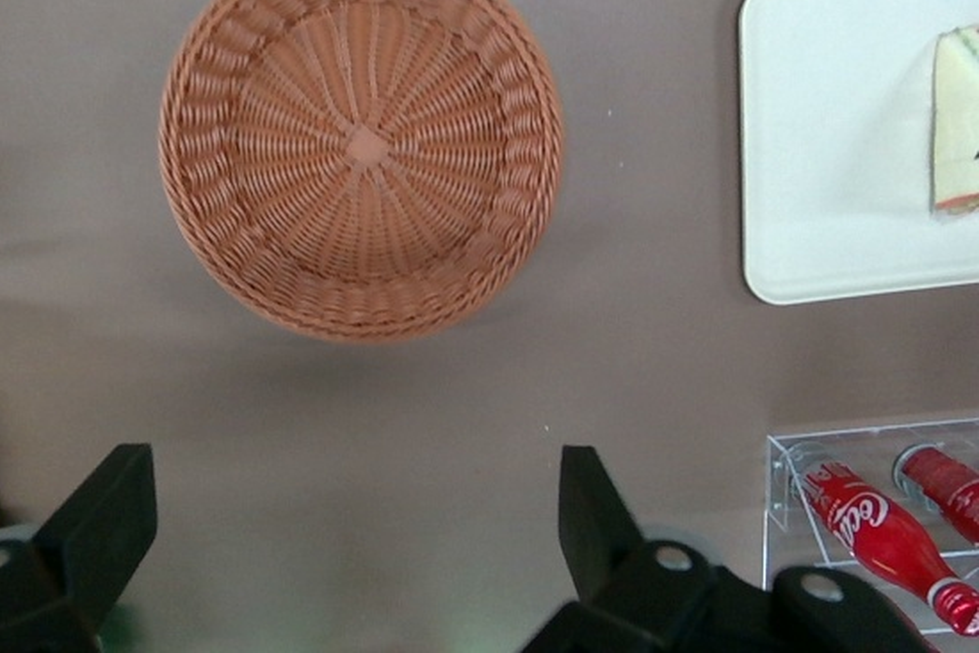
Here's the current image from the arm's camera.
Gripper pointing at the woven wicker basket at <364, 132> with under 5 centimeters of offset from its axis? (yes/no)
no
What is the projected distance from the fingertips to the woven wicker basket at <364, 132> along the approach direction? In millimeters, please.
395
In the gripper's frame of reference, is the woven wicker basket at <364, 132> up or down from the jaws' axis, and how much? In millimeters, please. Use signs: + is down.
-68
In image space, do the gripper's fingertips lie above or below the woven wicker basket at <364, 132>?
below
